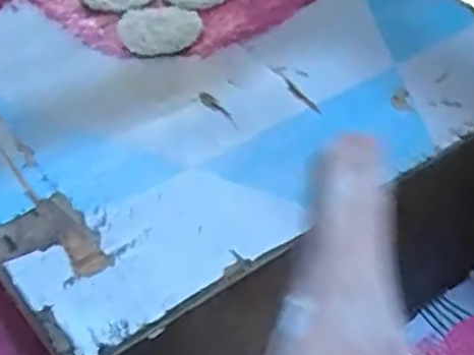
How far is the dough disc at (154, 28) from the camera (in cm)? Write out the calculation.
Opposite edges: (117, 34), (203, 27)
Physical size ≈ 8.7 cm
Size in pixels = √((203 - 117)² + (34 - 27)²) = 86 px
Focal length ≈ 700 px
Distance = focal length × physical size / size in pixels = 700 × 8.7 / 86 = 70.8 cm
